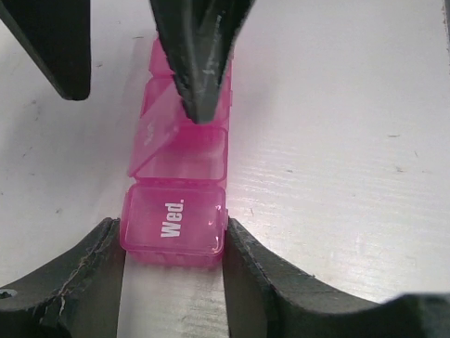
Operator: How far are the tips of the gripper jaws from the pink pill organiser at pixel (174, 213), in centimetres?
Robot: 1.5 centimetres
